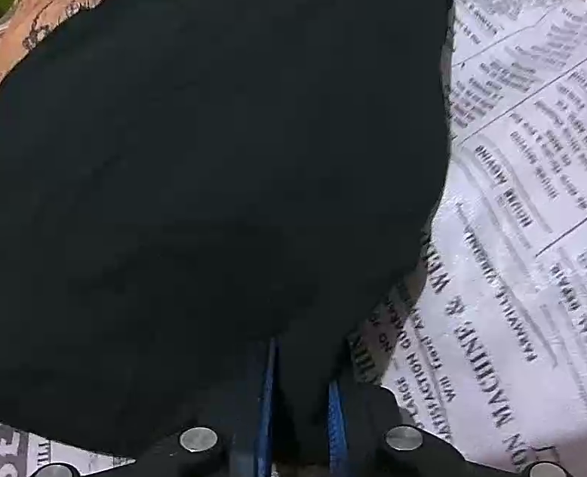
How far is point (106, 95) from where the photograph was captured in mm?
195

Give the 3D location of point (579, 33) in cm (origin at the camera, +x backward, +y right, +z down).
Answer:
(-13.9, 10.7, -7.7)

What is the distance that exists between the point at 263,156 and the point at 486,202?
7.0 centimetres

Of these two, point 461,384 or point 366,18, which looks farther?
point 366,18

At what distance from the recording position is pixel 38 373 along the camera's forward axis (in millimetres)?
137

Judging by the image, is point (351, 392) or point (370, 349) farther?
point (370, 349)

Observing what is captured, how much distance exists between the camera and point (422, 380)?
0.109 m

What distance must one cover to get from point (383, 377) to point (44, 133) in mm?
187

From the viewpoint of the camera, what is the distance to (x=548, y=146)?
118 mm

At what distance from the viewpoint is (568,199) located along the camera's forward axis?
107 mm

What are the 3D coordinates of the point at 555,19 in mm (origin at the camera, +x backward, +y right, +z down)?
(-152, 106, -89)

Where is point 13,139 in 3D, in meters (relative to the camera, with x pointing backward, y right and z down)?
(-0.207, -0.145, -0.051)

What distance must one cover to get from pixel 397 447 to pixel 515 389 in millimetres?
41

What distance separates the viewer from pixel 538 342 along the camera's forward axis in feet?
0.318

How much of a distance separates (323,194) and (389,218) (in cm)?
2.1

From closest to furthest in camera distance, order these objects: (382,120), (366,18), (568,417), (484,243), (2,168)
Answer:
(568,417)
(484,243)
(382,120)
(366,18)
(2,168)

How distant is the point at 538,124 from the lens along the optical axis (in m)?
0.123

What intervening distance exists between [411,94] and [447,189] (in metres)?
0.041

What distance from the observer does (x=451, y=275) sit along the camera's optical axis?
117 millimetres

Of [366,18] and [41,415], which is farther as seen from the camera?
[366,18]

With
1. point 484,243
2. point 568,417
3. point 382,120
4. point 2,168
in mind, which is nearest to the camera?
point 568,417

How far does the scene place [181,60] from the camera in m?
0.188

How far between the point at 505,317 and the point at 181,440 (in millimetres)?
79
